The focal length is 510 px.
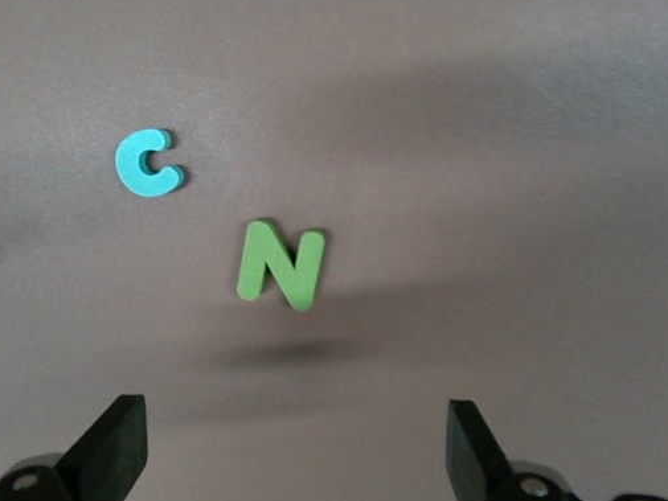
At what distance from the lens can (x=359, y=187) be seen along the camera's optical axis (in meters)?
0.197

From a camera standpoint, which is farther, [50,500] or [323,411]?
[323,411]

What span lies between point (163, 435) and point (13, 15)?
0.577 feet

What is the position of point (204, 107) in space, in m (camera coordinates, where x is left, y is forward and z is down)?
(0.049, 0.190, -0.054)

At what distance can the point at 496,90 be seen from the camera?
0.618 feet

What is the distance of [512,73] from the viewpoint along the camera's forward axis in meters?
0.187

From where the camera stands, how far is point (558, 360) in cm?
21.3

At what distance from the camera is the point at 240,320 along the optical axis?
20.9cm

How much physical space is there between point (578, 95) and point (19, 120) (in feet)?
0.694

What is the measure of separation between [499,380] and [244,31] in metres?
0.171

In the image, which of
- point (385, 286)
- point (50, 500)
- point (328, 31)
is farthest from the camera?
point (385, 286)

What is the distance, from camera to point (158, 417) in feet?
0.720

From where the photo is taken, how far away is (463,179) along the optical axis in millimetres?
196

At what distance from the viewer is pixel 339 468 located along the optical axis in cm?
22.5

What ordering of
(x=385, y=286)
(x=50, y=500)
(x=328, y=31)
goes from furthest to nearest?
1. (x=385, y=286)
2. (x=328, y=31)
3. (x=50, y=500)

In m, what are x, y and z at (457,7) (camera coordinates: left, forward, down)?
(-0.045, 0.182, -0.088)

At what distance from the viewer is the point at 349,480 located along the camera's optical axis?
0.742 feet

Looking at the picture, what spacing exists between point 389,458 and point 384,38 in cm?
17.1

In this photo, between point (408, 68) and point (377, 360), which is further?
point (377, 360)

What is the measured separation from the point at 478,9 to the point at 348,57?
0.050 m

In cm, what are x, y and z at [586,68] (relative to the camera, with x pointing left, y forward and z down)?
(-9.3, 18.6, -6.7)

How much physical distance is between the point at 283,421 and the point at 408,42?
16.0cm

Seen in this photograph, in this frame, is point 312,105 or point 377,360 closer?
point 312,105
